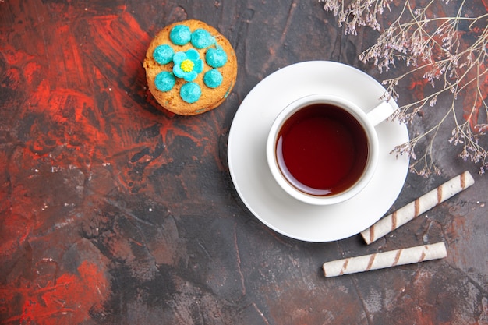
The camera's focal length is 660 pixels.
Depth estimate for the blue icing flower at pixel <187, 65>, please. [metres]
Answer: 0.528 metres
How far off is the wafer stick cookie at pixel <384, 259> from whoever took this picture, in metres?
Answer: 0.562 metres
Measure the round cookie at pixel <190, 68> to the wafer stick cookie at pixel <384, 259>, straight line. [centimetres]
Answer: 23.0 centimetres
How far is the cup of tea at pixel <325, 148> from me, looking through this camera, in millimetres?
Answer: 515 millimetres
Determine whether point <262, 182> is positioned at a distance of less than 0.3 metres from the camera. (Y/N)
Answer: N
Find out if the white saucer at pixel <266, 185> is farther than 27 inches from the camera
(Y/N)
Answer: N
